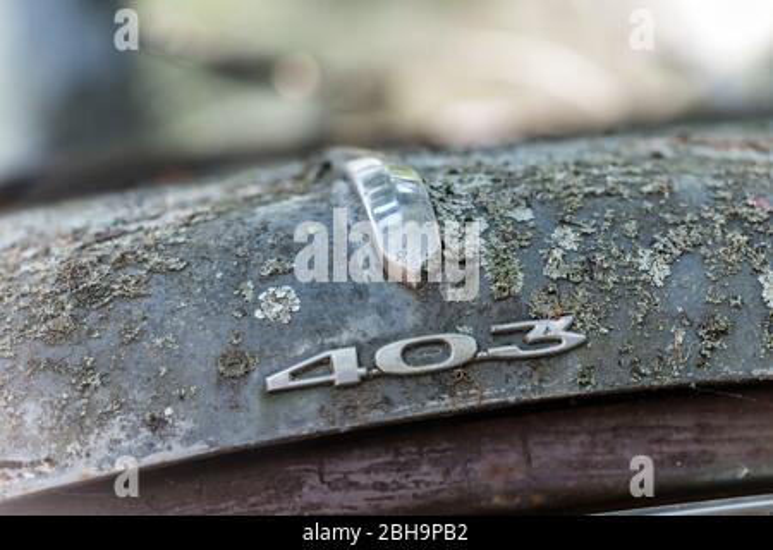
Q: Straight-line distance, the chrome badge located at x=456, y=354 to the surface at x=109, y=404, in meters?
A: around 0.133 m
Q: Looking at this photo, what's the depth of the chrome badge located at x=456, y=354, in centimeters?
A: around 57.8 cm
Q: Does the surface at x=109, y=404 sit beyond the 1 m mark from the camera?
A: no
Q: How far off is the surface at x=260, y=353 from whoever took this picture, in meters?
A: around 0.584 m
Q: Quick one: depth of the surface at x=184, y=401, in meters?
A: around 0.573 m
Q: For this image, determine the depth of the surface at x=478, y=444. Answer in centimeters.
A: around 57.5 cm
